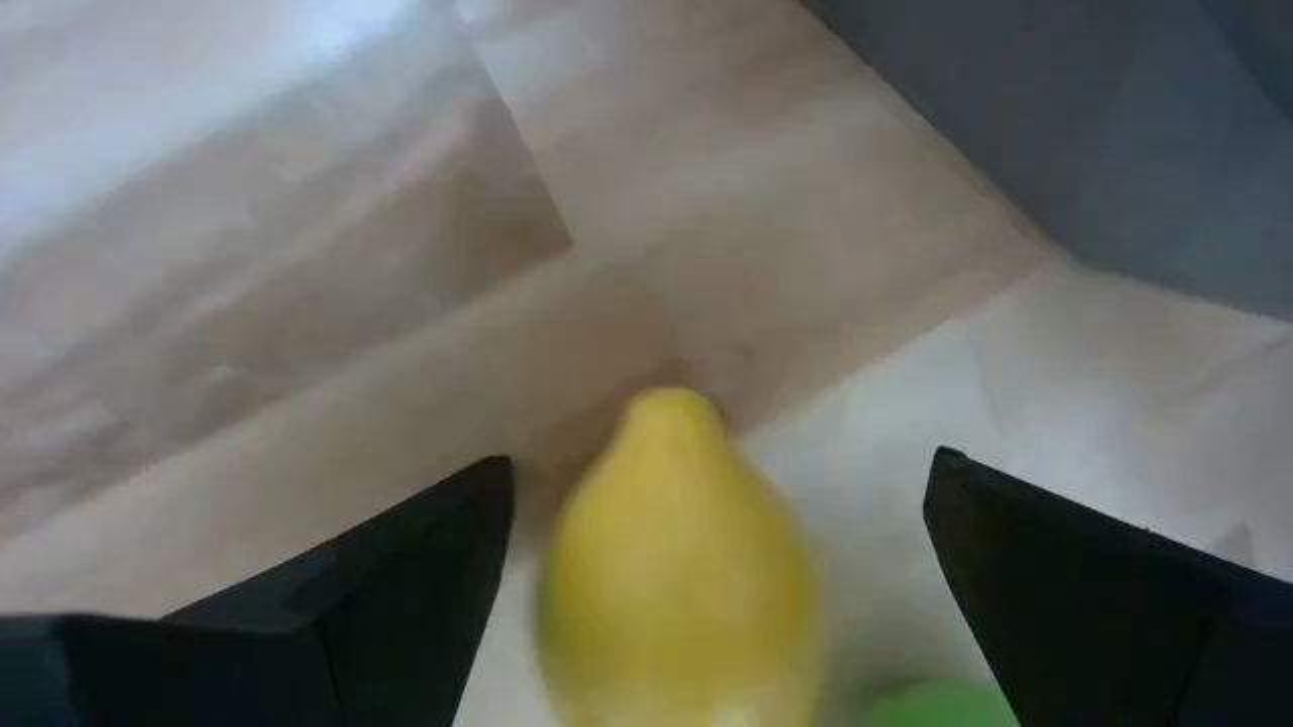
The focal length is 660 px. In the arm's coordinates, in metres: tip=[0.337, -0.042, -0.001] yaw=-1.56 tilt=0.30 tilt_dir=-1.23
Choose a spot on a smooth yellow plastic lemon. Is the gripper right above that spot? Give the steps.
Smooth yellow plastic lemon: pixel (677, 558)
Going straight down, the gripper lands at: (713, 484)
Offset right in the picture ≈ -0.010 m
Offset up in the picture ≈ -0.006 m
Picture right, in the arm's axes = (cos(yaw), sin(yaw)) = (cos(-1.56), sin(-1.56)) = (0.011, -1.000)
Picture up, in the arm's axes = (-sin(yaw), cos(yaw)) = (1.000, 0.011)
Move = offset right × picture right + offset up × picture up = -0.010 × (0.011, -1.000) + (-0.006) × (1.000, 0.011) = (-0.006, 0.010) m
New position = tip + move = (0.337, -0.042) + (-0.006, 0.010) = (0.331, -0.032) m
Distance to move = √((-0.006)² + 0.010²) = 0.012 m
Lined up (within 0.02 m)? 0.012 < 0.02, so yes
